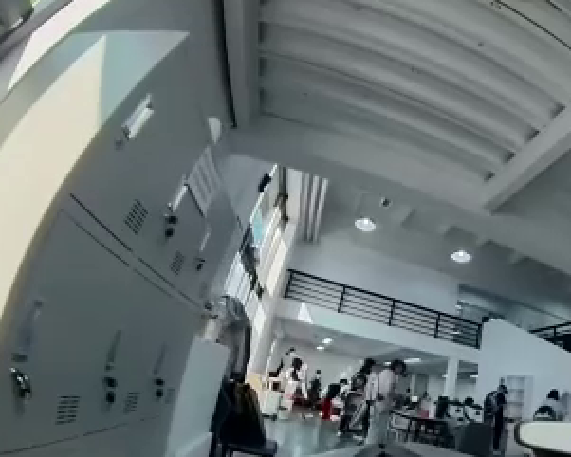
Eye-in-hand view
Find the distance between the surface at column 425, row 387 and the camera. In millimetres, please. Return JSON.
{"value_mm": 4054}
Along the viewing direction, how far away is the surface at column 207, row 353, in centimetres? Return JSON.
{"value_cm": 130.6}
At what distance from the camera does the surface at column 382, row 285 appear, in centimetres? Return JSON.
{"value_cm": 485.5}
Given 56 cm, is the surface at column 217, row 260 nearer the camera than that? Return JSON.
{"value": false}
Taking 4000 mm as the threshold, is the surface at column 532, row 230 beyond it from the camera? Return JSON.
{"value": false}
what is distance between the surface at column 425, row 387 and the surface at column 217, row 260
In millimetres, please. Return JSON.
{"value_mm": 4640}
